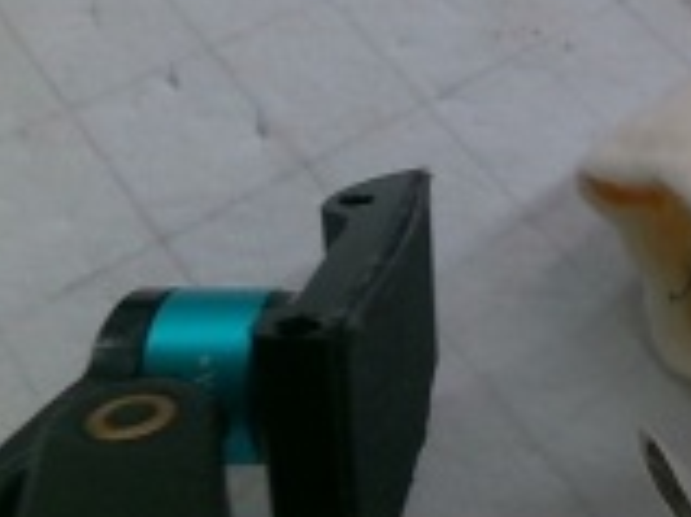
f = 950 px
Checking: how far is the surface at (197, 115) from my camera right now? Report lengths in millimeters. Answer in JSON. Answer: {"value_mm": 133}
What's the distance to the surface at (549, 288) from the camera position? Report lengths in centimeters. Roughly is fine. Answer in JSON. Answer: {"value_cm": 12}
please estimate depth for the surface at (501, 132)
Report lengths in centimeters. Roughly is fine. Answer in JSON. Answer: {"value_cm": 13}
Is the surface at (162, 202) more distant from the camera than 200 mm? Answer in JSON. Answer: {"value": false}
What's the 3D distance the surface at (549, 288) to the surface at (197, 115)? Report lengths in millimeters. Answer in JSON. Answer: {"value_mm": 53}
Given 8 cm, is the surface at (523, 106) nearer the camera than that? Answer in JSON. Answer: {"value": false}
